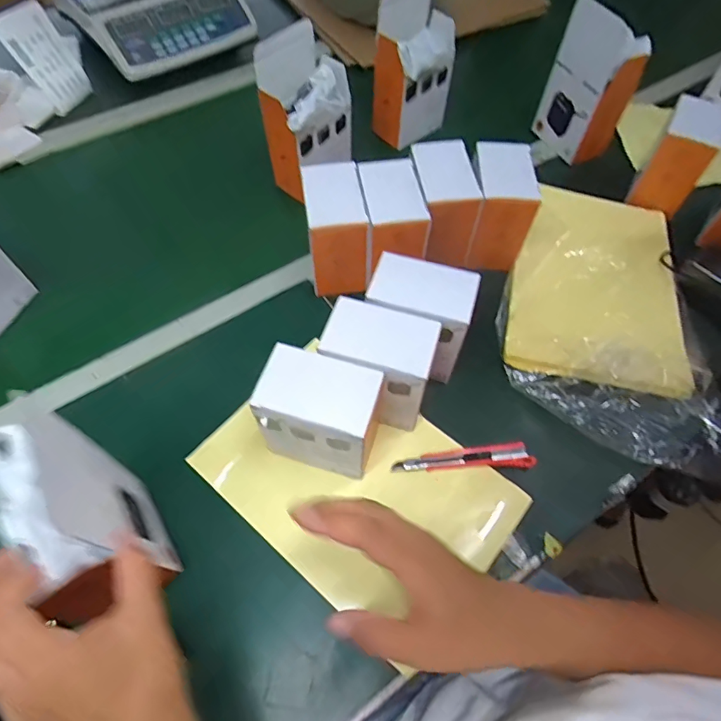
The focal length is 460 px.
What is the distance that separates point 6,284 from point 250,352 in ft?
0.92

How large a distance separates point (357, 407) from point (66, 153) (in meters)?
0.68

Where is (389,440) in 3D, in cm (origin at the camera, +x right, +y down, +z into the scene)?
(3.0, 8.1, 47.5)

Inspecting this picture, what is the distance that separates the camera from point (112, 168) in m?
0.75

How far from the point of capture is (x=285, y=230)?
785 millimetres

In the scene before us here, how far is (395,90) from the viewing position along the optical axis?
2.120ft

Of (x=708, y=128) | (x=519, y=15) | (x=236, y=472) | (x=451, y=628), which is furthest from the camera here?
(x=519, y=15)

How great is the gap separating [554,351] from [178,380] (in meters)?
0.42

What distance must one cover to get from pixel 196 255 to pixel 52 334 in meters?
0.26

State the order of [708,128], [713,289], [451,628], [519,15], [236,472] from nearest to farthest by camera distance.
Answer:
[451,628], [236,472], [713,289], [708,128], [519,15]

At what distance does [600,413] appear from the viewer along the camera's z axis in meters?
0.46

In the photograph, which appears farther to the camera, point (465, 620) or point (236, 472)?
point (236, 472)

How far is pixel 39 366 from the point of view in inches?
29.51

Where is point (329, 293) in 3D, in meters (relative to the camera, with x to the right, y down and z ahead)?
(-0.037, -0.080, 0.558)

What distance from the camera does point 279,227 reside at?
0.78 metres

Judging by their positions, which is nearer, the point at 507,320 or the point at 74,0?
the point at 507,320

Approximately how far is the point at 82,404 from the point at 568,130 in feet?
2.41

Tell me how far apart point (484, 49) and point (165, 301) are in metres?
1.08

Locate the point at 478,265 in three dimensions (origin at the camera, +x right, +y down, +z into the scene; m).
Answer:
(0.148, -0.119, 0.582)

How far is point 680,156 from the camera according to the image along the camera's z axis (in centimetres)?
57.9

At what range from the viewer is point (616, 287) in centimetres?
58.2

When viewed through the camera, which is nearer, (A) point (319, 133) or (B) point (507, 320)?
(B) point (507, 320)

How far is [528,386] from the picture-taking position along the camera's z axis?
19.77 inches
